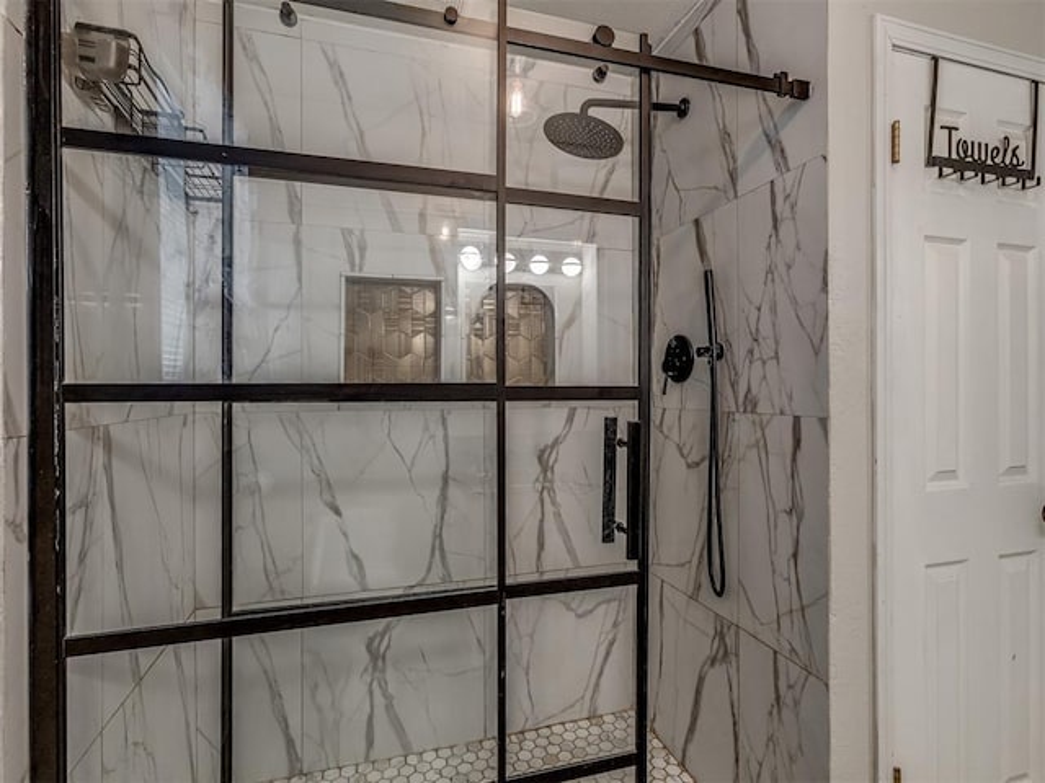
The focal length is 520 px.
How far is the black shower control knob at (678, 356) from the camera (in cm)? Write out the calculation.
Opposite edges: (683, 334), (673, 383)
Real span ≈ 18.3 cm
Span in the image = √((683 − 673)² + (383 − 334)²) = 50 px
Depth = focal length × real span ÷ span in the image = 520 × 18.3 ÷ 50 = 190.3 cm
